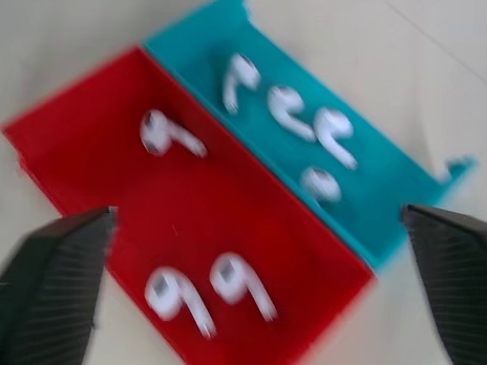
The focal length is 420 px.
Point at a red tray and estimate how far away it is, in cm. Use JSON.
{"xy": [174, 219], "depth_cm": 22.1}
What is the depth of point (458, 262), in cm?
7.9
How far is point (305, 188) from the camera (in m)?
0.228
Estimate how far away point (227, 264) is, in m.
0.204
